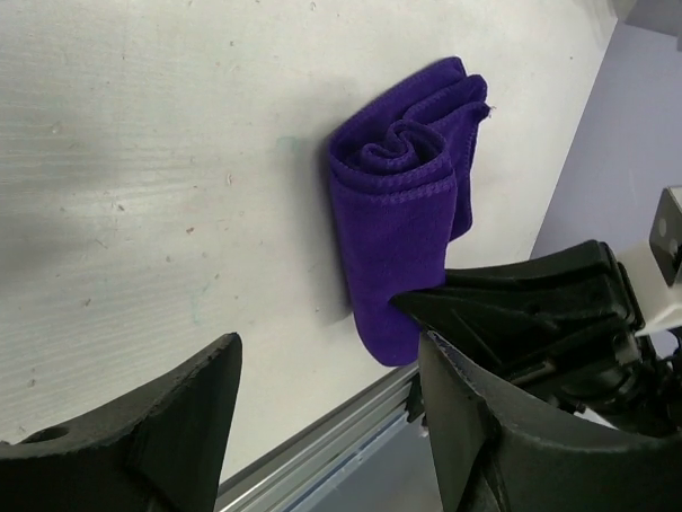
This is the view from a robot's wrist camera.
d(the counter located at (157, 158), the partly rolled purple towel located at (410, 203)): 12 cm
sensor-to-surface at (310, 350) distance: 31 cm
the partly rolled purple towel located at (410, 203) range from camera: 22 cm
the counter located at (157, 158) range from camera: 17 cm
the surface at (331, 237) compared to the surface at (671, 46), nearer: the surface at (331, 237)
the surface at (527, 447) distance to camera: 6 cm
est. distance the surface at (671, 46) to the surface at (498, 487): 73 cm
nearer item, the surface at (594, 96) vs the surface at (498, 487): the surface at (498, 487)
